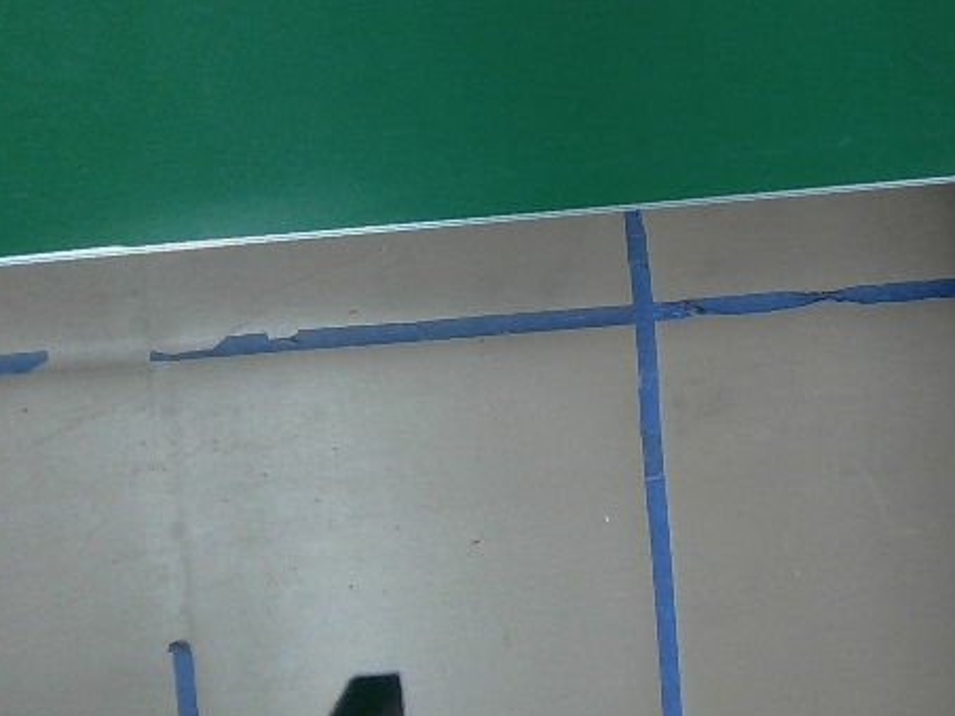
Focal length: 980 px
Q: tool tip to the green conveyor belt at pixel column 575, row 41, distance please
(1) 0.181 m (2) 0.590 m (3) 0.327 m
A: 3
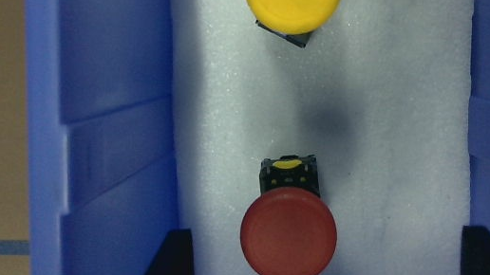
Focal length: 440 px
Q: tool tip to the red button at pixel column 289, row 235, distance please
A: 0.018 m
